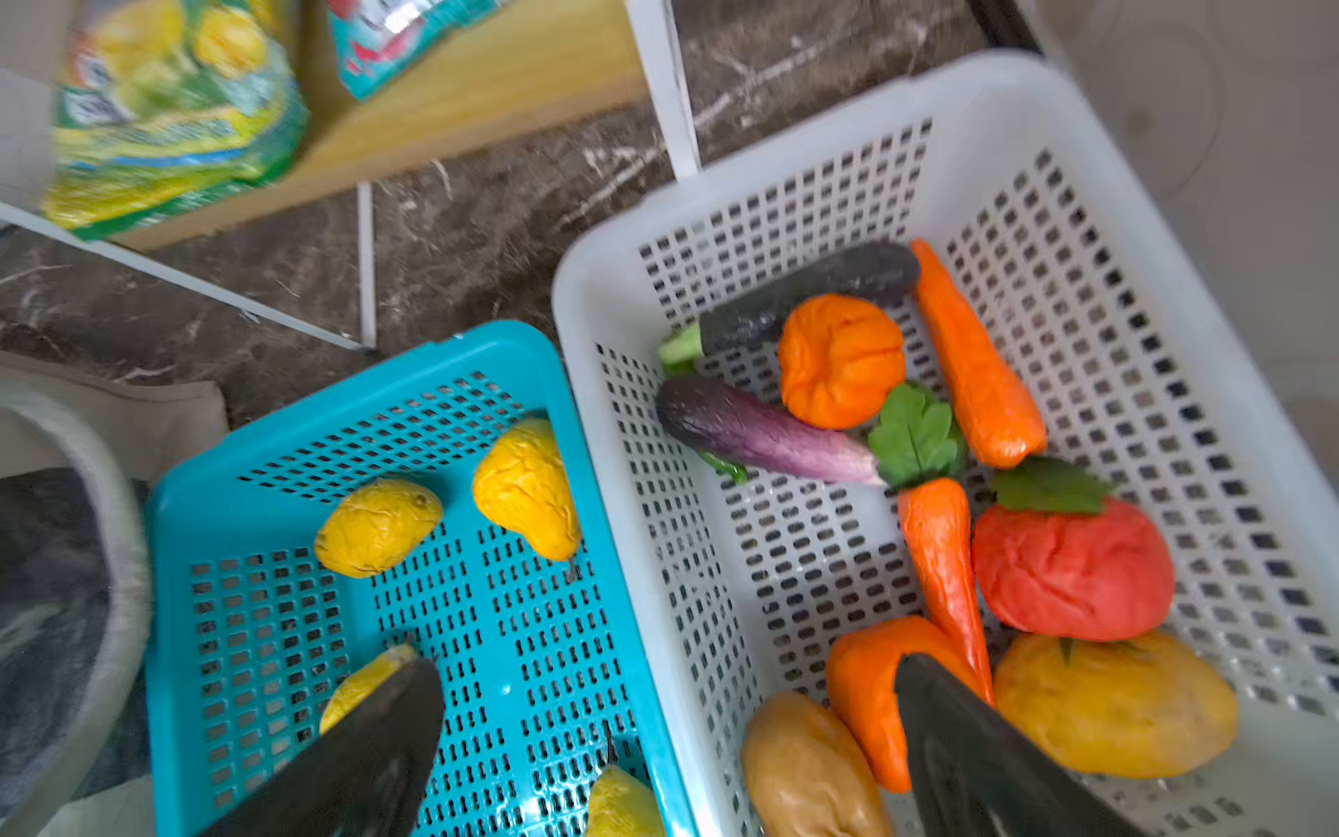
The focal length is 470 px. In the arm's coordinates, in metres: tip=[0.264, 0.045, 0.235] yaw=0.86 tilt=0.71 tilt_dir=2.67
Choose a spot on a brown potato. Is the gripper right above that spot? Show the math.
Brown potato: at (806, 768)
Spot straight below the gripper: (731, 574)
Error right in the image ≈ 0.035 m
Error up in the image ≈ -0.066 m
Image right, in the arm's axes = (cos(yaw), sin(yaw)) = (cos(0.86), sin(0.86)) = (0.652, 0.758)
Image up, in the arm's axes = (-sin(yaw), cos(yaw)) = (-0.758, 0.652)
Move = error right · image right + error up · image up = 0.035 · (0.652, 0.758) + (-0.066) · (-0.758, 0.652) = (0.073, -0.017) m
New position = tip + move = (0.264, 0.045) + (0.073, -0.017) = (0.337, 0.028) m
Length of the move = √(0.073² + (-0.017)²) = 0.075 m
Lined up (within 0.02 m)? 0.075 ≥ 0.02, so no
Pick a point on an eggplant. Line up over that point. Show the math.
Eggplant: at (872, 271)
Spot straight below the gripper: (731, 574)
Error right in the image ≈ 0.092 m
Error up in the image ≈ 0.165 m
Image right, in the arm's axes = (cos(yaw), sin(yaw)) = (cos(0.86), sin(0.86)) = (0.652, 0.758)
Image up, in the arm's axes = (-sin(yaw), cos(yaw)) = (-0.758, 0.652)
Move = error right · image right + error up · image up = 0.092 · (0.652, 0.758) + 0.165 · (-0.758, 0.652) = (-0.065, 0.177) m
New position = tip + move = (0.264, 0.045) + (-0.065, 0.177) = (0.199, 0.222) m
Length of the move = √((-0.065)² + 0.177²) = 0.189 m
Already lined up (within 0.02 m)? 0.189 ≥ 0.02, so no
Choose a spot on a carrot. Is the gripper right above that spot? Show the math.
Carrot: at (997, 411)
Spot straight below the gripper: (731, 574)
Error right in the image ≈ 0.150 m
Error up in the image ≈ 0.084 m
Image right, in the arm's axes = (cos(yaw), sin(yaw)) = (cos(0.86), sin(0.86)) = (0.652, 0.758)
Image up, in the arm's axes = (-sin(yaw), cos(yaw)) = (-0.758, 0.652)
Move = error right · image right + error up · image up = 0.150 · (0.652, 0.758) + 0.084 · (-0.758, 0.652) = (0.034, 0.168) m
New position = tip + move = (0.264, 0.045) + (0.034, 0.168) = (0.298, 0.213) m
Length of the move = √(0.034² + 0.168²) = 0.171 m
Lined up (within 0.02 m)? 0.171 ≥ 0.02, so no
